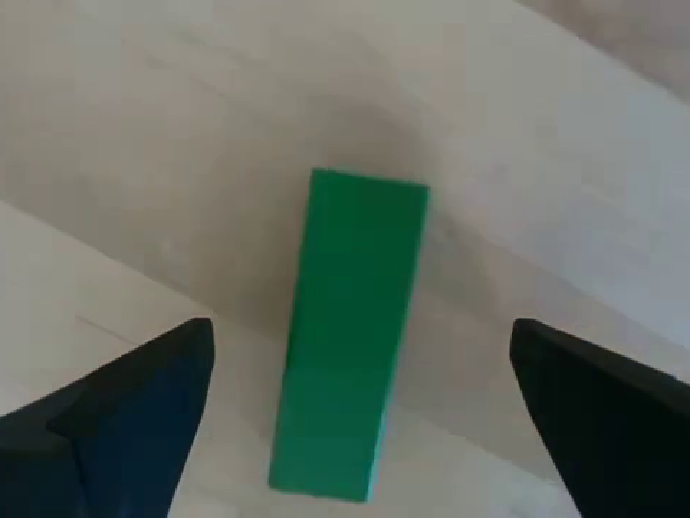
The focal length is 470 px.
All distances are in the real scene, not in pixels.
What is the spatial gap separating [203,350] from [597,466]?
0.075m

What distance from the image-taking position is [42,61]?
10.3 cm

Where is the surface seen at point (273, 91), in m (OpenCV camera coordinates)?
(-0.017, -0.039, 0.106)

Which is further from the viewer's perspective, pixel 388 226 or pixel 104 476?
pixel 388 226

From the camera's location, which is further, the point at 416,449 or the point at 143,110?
the point at 416,449

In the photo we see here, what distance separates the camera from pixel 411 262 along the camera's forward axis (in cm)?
9.6

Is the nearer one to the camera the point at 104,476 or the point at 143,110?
the point at 104,476

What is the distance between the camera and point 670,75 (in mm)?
105

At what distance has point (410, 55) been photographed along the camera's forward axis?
0.342ft

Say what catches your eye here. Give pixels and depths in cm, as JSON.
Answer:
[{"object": "green bar", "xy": [350, 331], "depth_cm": 9.9}]

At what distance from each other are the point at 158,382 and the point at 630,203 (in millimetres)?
110

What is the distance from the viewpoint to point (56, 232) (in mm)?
114

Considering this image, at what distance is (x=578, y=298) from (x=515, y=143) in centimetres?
4.2

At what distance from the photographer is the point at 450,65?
0.344 ft

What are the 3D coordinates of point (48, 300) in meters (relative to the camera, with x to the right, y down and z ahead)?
(-0.078, 0.011, 0.118)

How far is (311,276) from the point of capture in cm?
9.7

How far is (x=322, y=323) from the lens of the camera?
0.325 feet

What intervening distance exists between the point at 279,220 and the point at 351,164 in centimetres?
2.2
